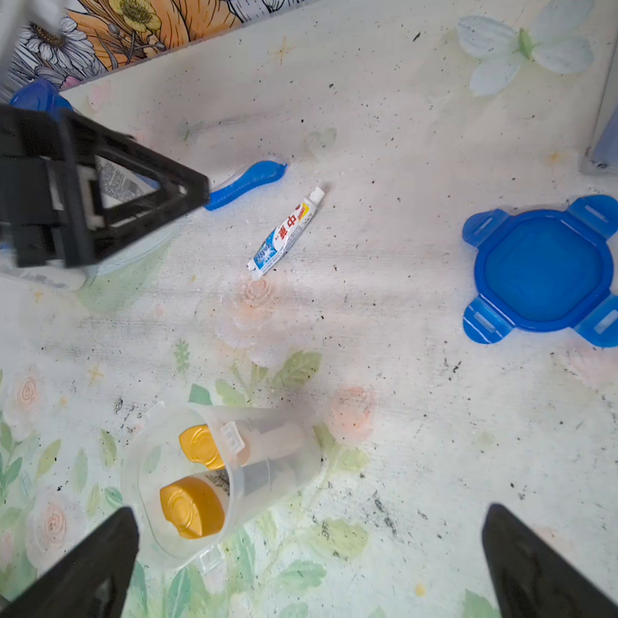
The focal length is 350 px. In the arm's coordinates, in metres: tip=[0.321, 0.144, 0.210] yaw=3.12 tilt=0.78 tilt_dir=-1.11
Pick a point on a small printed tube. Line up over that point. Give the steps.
Small printed tube: at (280, 241)
Where the gripper would land: (414, 443)
Gap right in the image ≈ -0.118 m
Gap up in the image ≈ 0.175 m
Image right, in the arm's axes = (cos(yaw), sin(yaw)) = (cos(3.12), sin(3.12)) = (-1.000, 0.022)
Image up, in the arm's axes = (-sin(yaw), cos(yaw)) = (-0.022, -1.000)
Move = gap right × image right + gap up × image up = -0.118 × (-1.000, 0.022) + 0.175 × (-0.022, -1.000) = (0.114, -0.178) m
Goal = tip + move = (0.321, 0.144) + (0.114, -0.178) = (0.435, -0.034) m
Length of the move = √(0.114² + (-0.178)²) = 0.211 m
Lined up before moving (within 0.02 m)? 0.211 ≥ 0.02, so no
